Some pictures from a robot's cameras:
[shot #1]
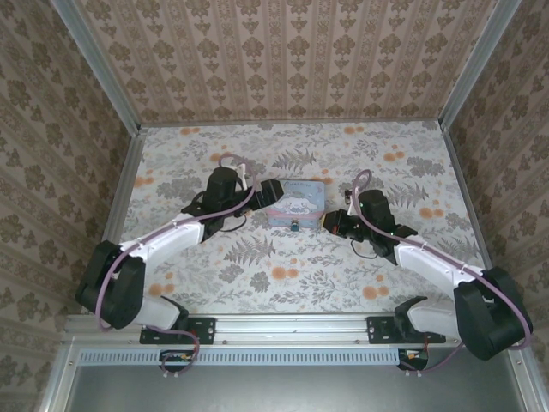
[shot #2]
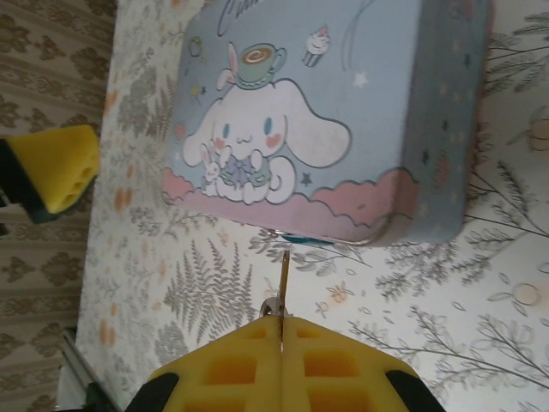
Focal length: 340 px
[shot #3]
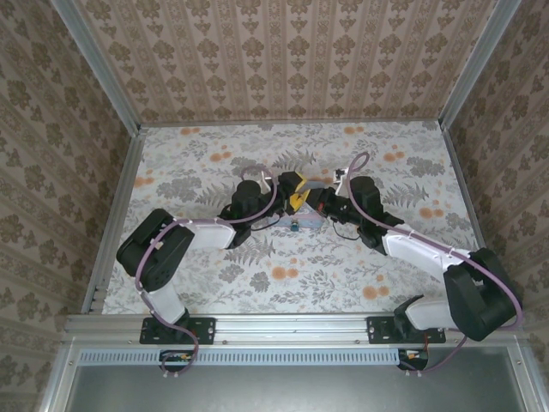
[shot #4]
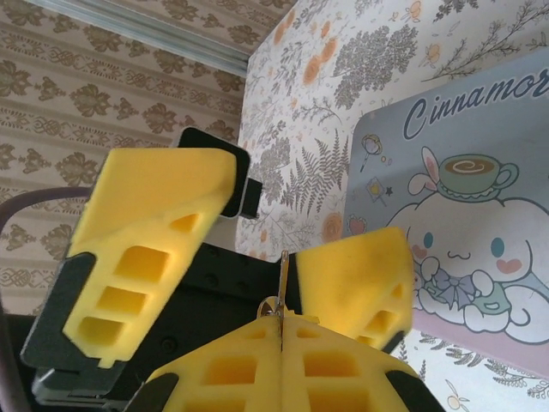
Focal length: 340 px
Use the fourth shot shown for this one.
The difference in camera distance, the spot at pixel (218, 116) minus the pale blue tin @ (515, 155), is sixty-five centimetres.
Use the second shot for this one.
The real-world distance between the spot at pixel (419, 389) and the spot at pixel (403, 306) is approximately thirteen centimetres.
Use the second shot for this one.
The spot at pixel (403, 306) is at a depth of seventeen centimetres.
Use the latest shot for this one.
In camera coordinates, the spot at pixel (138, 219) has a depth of seven centimetres.
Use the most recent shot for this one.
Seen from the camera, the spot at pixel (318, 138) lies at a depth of forty-two centimetres.
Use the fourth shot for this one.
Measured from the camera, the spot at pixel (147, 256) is eight centimetres away.
